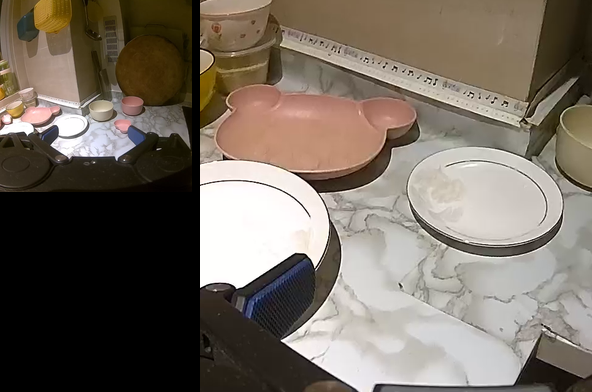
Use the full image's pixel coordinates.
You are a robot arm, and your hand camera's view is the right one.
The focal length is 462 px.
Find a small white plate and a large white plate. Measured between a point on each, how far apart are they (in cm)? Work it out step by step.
Small white plate: pixel (485, 194), depth ≈ 47.8 cm
Large white plate: pixel (217, 224), depth ≈ 39.3 cm
Gap in the image plane ≈ 25.8 cm
Depth gap = 47.8 - 39.3 = 8.5 cm
Total distance = sqrt(gap in the image plane^2 + depth gap^2) = sqrt(25.8^2 + 8.5^2) = 27.2 cm
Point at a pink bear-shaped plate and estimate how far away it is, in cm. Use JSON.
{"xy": [313, 132], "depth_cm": 53.7}
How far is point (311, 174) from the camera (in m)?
0.436
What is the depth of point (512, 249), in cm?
41.8
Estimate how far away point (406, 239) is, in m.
0.415
